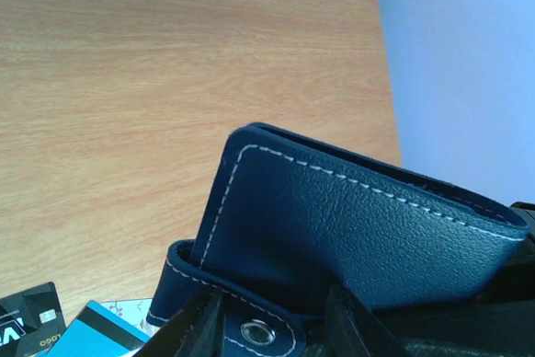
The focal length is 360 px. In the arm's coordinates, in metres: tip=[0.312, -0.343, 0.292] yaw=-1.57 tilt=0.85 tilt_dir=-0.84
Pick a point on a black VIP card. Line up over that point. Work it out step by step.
Black VIP card: at (23, 323)
Where the gripper would land: (275, 306)
Offset right in the picture ≈ -0.029 m
Offset up in the picture ≈ -0.071 m
Picture right, in the arm's axes = (cos(yaw), sin(yaw)) = (cos(-1.57), sin(-1.57)) = (0.001, -1.000)
Picture up, in the arm's axes = (-sin(yaw), cos(yaw)) = (1.000, 0.001)
Move = offset right × picture right + offset up × picture up = -0.029 × (0.001, -1.000) + (-0.071) × (1.000, 0.001) = (-0.071, 0.029) m
New position = tip + move = (0.312, -0.343) + (-0.071, 0.029) = (0.241, -0.314) m
Distance to move = √((-0.071)² + 0.029²) = 0.077 m
Lined up before the move (within 0.02 m)? 0.077 ≥ 0.02, so no
